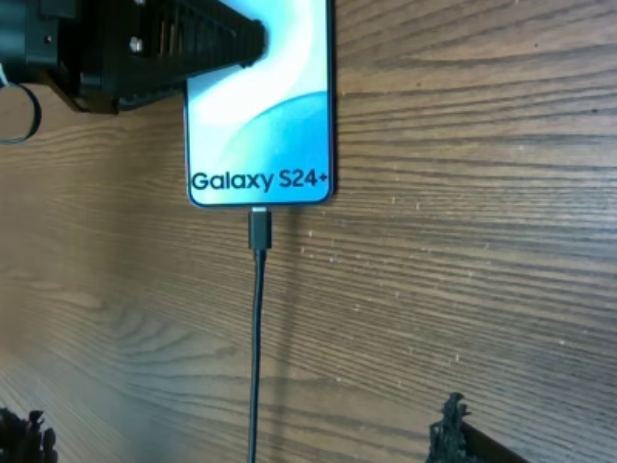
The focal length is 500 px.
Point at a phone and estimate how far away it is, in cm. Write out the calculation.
Pixel: (259, 107)
Edges: (185, 94), (333, 94)
Size in pixels = 333 - 185 = 148 px
True size ≈ 7.8 cm
Depth = focal length · true size / size in pixels = 500 · 7.8 / 148 = 26.4 cm
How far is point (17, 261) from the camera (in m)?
0.630
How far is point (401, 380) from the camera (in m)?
0.242
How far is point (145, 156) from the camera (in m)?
0.392
